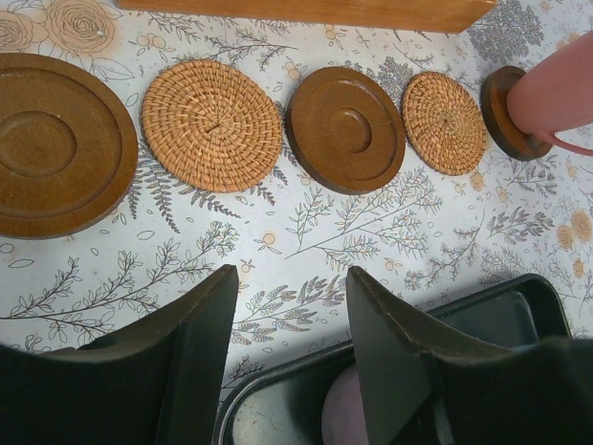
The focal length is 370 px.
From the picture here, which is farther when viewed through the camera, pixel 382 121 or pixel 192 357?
pixel 382 121

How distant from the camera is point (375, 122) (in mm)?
320

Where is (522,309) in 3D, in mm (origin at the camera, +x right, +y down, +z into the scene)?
(224, 86, 362)

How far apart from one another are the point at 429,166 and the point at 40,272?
1.031 feet

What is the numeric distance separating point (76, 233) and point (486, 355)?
22.6 cm

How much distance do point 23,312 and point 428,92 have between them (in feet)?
1.197

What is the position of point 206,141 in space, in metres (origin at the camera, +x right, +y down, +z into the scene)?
(-0.062, -0.056, 0.258)

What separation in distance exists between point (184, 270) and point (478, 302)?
253 mm

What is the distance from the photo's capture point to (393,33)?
0.364m

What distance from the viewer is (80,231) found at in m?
0.220

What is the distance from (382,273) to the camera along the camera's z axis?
303 millimetres

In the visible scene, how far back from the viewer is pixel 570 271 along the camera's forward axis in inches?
16.04

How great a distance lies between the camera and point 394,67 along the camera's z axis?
0.355 metres

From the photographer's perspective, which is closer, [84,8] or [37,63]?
[37,63]

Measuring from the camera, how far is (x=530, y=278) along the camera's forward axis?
341 millimetres

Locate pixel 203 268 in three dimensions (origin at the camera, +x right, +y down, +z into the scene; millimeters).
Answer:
(-61, 30, 246)

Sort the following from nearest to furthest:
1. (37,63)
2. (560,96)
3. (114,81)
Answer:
(37,63), (114,81), (560,96)

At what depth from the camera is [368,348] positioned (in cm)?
10.7

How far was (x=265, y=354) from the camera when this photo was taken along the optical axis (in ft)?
0.824

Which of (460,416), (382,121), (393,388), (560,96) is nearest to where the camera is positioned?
(460,416)

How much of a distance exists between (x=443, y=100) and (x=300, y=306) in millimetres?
250

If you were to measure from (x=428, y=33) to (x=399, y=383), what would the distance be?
1.327ft
